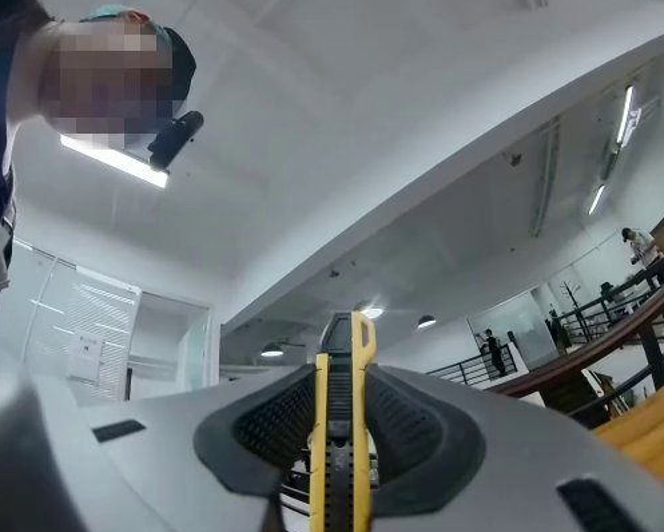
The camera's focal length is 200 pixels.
the point at (234, 233) distance from viewpoint	3.2m.
camera range to the point at (453, 233)	4.0m.
the point at (342, 302) z distance from camera	5.9m.
distance camera to the point at (386, 141)	1.4m.
farther from camera (the point at (365, 296) vs the point at (164, 234))	The point at (365, 296).
the point at (164, 234) ↔ the point at (234, 233) distance	1.1m.
